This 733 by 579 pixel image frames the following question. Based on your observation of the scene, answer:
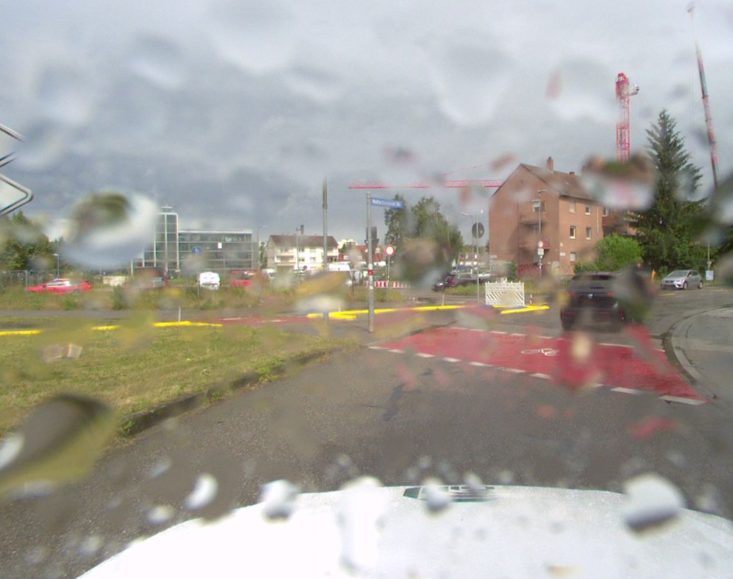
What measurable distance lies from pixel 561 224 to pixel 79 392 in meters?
54.9

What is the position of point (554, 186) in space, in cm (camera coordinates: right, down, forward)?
(1982, -1059, 5600)

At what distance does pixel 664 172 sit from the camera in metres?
56.5

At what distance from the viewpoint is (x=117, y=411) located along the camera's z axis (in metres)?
5.86

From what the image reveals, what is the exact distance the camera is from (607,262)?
54626 millimetres

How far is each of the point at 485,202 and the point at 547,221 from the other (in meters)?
8.87

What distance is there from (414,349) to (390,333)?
351cm

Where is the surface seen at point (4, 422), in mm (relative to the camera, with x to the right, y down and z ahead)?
(-3308, 1218, 5759)

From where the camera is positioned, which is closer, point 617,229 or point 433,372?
point 433,372

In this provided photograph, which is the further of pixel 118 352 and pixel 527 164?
pixel 527 164

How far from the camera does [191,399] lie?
22.0ft

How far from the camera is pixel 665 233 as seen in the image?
56.3 m

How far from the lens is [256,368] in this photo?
842 cm

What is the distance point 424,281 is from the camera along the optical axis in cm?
6682

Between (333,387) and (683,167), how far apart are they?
62.2 metres

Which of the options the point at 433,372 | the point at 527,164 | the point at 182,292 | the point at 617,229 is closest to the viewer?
the point at 433,372

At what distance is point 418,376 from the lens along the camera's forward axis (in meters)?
8.24

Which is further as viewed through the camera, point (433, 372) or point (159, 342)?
point (159, 342)

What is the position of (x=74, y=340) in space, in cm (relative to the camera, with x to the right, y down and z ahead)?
(-604, 104, 1280)

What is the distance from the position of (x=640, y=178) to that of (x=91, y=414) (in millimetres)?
61362

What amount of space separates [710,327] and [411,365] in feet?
30.7

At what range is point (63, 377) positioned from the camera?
8.11m

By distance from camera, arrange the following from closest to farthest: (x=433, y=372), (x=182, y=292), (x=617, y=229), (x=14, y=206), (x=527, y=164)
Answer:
1. (x=14, y=206)
2. (x=433, y=372)
3. (x=182, y=292)
4. (x=527, y=164)
5. (x=617, y=229)
